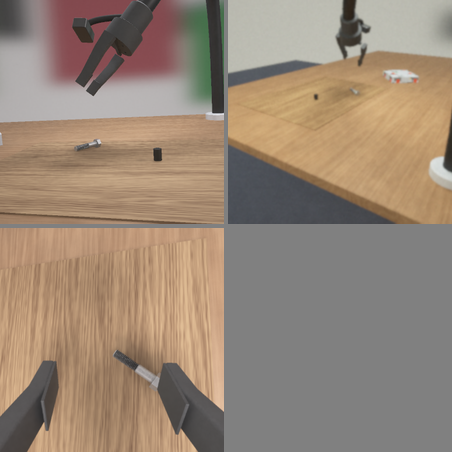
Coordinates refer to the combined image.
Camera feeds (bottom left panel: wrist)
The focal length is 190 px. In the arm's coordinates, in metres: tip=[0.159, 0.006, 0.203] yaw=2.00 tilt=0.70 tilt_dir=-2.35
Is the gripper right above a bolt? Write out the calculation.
Bolt: pixel (138, 369)
Spot straight below the gripper: (130, 373)
Error right in the image ≈ 0.012 m
Error up in the image ≈ 0.004 m
Image right, in the arm's axes = (cos(yaw), sin(yaw)) = (cos(2.00), sin(2.00)) = (-0.416, 0.909)
Image up, in the arm's axes = (-sin(yaw), cos(yaw)) = (-0.909, -0.416)
Move = error right · image right + error up · image up = 0.012 · (-0.416, 0.909) + 0.004 · (-0.909, -0.416) = (-0.009, 0.009) m
New position = tip + move = (0.159, 0.006) + (-0.009, 0.009) = (0.150, 0.015) m
Distance to move = √((-0.009)² + 0.009²) = 0.013 m
Lined up (within 0.02 m)? 0.013 < 0.02, so yes
